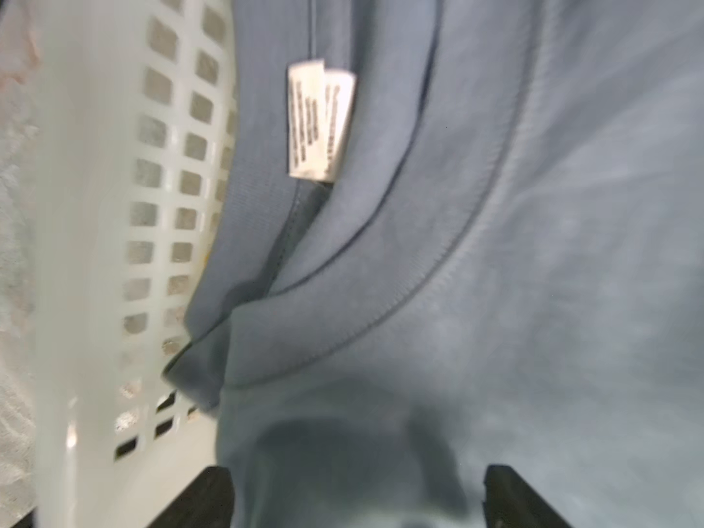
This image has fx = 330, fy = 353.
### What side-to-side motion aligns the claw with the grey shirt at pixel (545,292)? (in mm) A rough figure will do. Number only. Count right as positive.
53

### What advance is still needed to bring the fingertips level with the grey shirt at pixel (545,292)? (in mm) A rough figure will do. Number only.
20

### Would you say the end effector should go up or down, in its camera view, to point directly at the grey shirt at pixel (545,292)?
up

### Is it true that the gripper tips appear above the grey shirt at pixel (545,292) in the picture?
no

